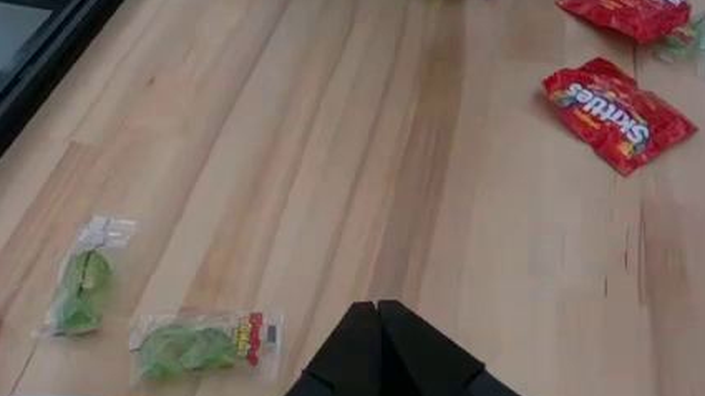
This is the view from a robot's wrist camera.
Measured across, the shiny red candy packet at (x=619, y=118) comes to 3.2 inches.
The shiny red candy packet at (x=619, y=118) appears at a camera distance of 12.9 inches.
